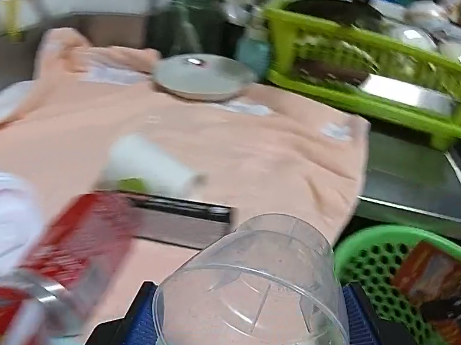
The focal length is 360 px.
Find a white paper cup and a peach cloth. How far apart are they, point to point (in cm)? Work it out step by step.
White paper cup: pixel (149, 163), depth ≈ 32.7 cm
Peach cloth: pixel (249, 146), depth ≈ 48.4 cm
Difference in the image plane ≈ 9.9 cm
Depth difference = 48.4 - 32.7 = 15.7 cm
Distance = √(difference in the image plane² + depth difference²) = √(9.9² + 15.7²) = 18.6 cm
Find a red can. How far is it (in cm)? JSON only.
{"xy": [72, 252], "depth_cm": 21.8}
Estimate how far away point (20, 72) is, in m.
0.51
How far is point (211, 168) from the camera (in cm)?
43.2
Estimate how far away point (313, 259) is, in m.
0.12
